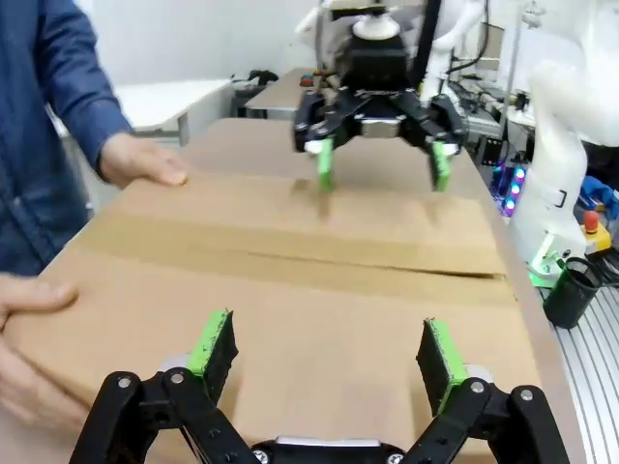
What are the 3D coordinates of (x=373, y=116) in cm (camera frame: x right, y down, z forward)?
(5.6, -10.5, 29.1)

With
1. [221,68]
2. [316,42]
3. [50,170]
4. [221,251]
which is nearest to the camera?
[221,251]

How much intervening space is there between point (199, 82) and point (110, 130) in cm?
106.1

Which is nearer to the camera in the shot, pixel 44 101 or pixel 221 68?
pixel 44 101

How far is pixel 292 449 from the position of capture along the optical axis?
0.08m

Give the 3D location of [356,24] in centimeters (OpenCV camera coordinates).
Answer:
(4.4, -19.8, 28.5)

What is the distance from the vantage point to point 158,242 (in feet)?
0.82

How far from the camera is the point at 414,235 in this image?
0.862 feet

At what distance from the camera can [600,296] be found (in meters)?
0.54

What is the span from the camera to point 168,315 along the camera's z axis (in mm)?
194

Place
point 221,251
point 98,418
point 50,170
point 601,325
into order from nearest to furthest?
point 98,418
point 221,251
point 50,170
point 601,325

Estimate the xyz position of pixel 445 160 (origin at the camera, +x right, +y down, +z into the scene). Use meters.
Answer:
(0.108, -0.060, 0.260)

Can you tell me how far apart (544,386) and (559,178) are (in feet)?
1.34

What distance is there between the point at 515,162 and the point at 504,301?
1.89 metres

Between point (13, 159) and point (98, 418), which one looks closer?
point (98, 418)

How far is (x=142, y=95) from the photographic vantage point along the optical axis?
1.15 m

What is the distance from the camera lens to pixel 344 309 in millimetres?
203

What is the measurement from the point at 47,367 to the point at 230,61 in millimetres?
3150

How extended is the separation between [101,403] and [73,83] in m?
0.43

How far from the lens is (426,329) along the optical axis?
133 millimetres

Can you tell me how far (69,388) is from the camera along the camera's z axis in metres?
0.15

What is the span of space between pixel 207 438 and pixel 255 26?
3.34m
